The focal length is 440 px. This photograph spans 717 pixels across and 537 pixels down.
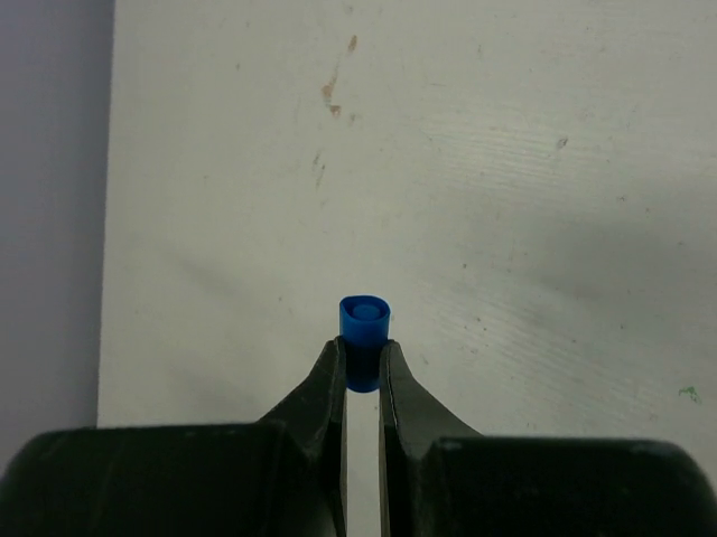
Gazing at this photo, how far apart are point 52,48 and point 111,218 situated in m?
0.17

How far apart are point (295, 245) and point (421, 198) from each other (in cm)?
10.1

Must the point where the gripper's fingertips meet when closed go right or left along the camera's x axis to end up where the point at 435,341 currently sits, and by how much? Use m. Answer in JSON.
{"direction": "right", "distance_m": 0.038}

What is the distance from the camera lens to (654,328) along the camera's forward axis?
17.7 centimetres

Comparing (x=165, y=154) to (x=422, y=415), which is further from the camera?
(x=165, y=154)

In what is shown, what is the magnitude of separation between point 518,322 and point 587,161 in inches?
3.09

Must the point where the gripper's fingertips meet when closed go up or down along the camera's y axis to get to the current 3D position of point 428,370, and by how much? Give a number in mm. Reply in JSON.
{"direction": "down", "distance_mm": 35}

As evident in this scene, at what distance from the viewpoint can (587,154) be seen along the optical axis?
0.18 m

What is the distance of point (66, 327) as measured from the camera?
513 mm

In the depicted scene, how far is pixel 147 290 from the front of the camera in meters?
0.43

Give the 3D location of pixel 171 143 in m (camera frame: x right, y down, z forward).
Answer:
(-0.168, -0.113, 0.376)

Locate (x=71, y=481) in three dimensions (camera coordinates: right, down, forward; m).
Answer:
(-0.021, 0.015, 0.031)

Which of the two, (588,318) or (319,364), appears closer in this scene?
(319,364)

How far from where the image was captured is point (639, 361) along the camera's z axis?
0.596ft

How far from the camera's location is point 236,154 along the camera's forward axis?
32.4 centimetres

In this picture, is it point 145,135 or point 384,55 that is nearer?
point 384,55

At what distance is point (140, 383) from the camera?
45.9 cm

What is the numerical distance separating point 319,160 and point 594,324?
0.592 ft

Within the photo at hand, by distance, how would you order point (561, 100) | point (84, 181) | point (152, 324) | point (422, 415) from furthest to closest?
1. point (84, 181)
2. point (152, 324)
3. point (561, 100)
4. point (422, 415)

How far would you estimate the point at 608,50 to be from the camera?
17.7 cm

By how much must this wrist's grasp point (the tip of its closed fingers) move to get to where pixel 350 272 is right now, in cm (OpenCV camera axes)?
(-0.9, -2.0, 12.2)

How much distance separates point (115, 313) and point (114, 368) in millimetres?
67

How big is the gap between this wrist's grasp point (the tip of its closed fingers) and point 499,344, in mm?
97

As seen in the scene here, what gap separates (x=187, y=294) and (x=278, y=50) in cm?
21.5

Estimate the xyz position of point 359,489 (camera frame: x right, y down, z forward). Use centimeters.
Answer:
(-0.6, 13.9, 28.5)

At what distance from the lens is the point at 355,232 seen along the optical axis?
26.5 cm

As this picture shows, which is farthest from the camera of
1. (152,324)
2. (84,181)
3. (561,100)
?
(84,181)
